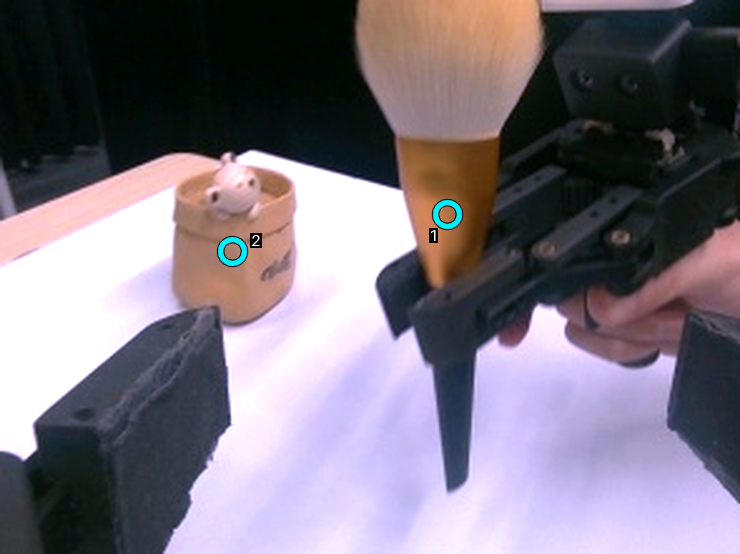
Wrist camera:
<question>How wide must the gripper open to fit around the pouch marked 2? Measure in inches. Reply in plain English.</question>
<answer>Something like 2.9 inches.</answer>
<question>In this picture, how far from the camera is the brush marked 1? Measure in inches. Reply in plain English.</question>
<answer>The depth is 6.2 inches.</answer>
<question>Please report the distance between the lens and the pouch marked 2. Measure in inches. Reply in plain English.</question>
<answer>That's 12.7 inches.</answer>
